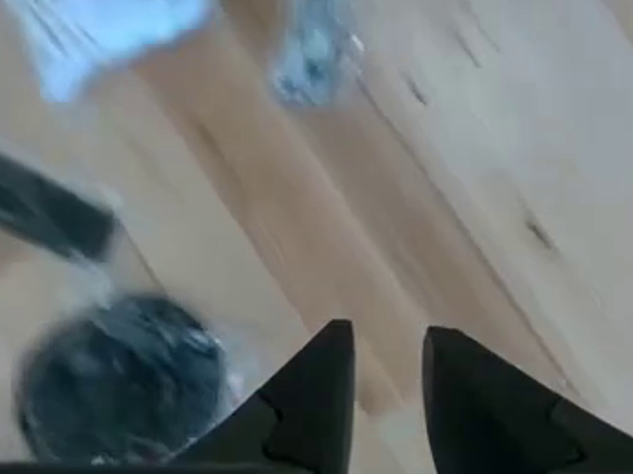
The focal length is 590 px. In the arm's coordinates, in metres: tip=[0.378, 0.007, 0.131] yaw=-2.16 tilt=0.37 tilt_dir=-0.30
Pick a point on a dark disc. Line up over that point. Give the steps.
Dark disc: at (123, 376)
Spot straight below the gripper: (395, 285)
Gap right in the picture: about -0.116 m
Gap up in the picture: about -0.040 m
Picture right, in the arm's axes = (cos(yaw), sin(yaw)) = (cos(-2.16), sin(-2.16)) = (-0.556, -0.831)
Picture up, in the arm's axes = (-sin(yaw), cos(yaw)) = (0.831, -0.556)
Move = gap right * picture right + gap up * picture up = -0.116 * (-0.556, -0.831) + (-0.040) * (0.831, -0.556) = (0.031, 0.119) m
Target = tip + move = (0.378, 0.007) + (0.031, 0.119) = (0.409, 0.126) m
Length of the move = sqrt(0.031^2 + 0.119^2) = 0.123 m
Already lined up (within 0.02 m)? 0.123 >= 0.02, so no
